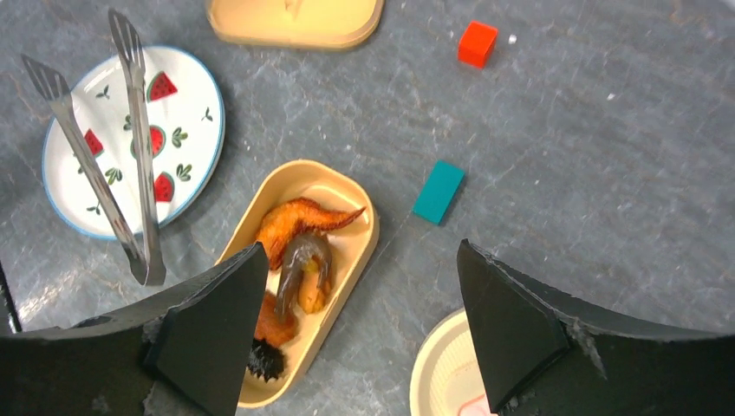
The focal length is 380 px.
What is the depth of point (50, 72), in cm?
41.1
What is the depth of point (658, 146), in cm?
29.8
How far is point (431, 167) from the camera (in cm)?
32.9
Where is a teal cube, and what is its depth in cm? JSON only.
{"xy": [432, 204], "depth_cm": 30.9}
